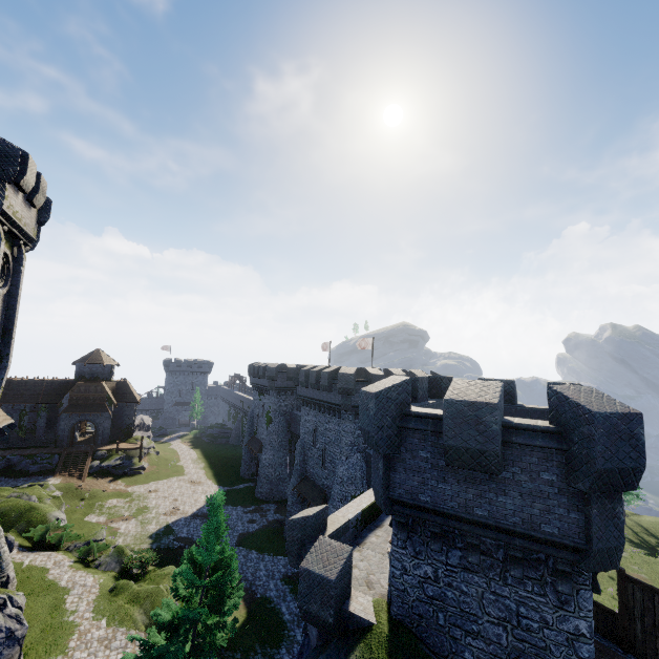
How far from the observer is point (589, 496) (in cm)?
758

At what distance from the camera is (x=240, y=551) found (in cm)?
3123

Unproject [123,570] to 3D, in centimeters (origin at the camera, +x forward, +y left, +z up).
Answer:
(2479, 1520, -1786)

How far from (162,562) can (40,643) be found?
11.5 meters

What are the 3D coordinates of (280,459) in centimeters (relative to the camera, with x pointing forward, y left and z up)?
(4444, 643, -1730)

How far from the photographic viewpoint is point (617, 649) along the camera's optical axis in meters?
8.93

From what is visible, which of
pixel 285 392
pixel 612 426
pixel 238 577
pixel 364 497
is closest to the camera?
pixel 612 426

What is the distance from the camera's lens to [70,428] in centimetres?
4761

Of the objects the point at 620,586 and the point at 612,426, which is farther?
the point at 620,586

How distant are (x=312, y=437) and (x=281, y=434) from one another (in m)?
12.9

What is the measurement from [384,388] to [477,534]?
443 centimetres

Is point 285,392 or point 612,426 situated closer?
point 612,426

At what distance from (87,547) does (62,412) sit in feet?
93.5

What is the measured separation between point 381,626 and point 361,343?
33736 mm

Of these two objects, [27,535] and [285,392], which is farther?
[285,392]

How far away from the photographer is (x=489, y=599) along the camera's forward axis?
8855 millimetres

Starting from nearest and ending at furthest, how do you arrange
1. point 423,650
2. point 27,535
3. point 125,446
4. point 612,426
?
1. point 612,426
2. point 423,650
3. point 27,535
4. point 125,446

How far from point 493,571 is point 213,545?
11633mm

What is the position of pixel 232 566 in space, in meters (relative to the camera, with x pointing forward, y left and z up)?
(14.95, 4.31, -10.59)

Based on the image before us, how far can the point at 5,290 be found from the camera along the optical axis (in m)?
19.0

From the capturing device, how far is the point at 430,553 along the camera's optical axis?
32.0 feet

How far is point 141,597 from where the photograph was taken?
21096 mm

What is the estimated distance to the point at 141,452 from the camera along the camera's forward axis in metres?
49.3
